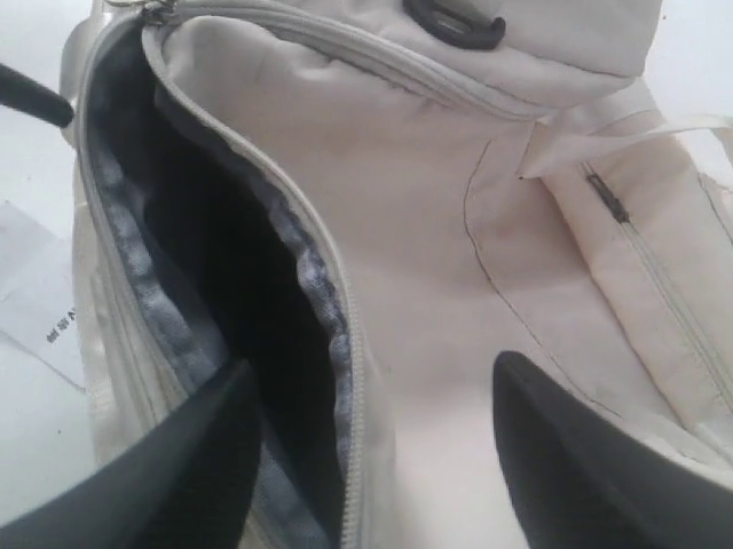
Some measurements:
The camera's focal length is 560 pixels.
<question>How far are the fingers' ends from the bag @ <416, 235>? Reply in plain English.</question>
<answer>About 22.6 cm from the bag.</answer>
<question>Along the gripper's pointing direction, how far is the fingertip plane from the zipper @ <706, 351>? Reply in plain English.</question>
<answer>19.1 cm forward.</answer>
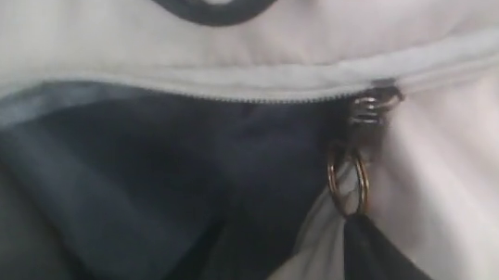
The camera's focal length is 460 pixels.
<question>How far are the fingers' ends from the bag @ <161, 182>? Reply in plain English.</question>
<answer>About 5.7 cm from the bag.</answer>
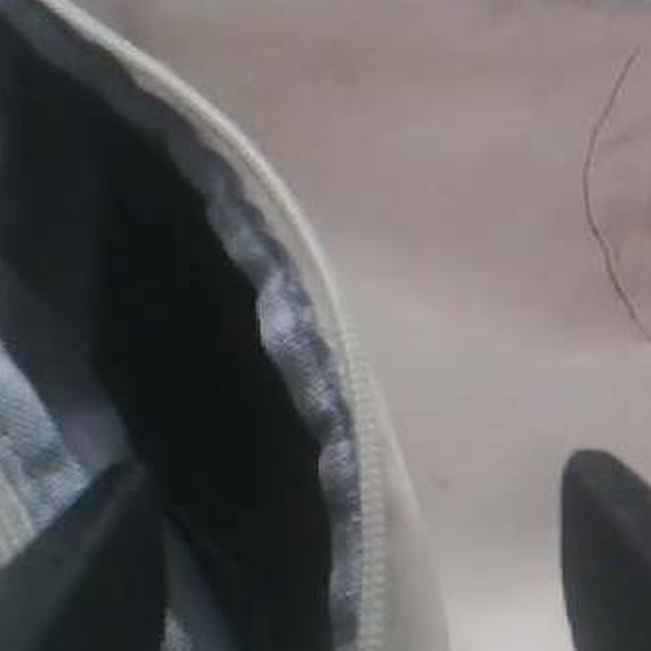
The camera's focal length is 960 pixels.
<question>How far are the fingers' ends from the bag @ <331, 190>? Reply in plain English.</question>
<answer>About 18.1 cm from the bag.</answer>
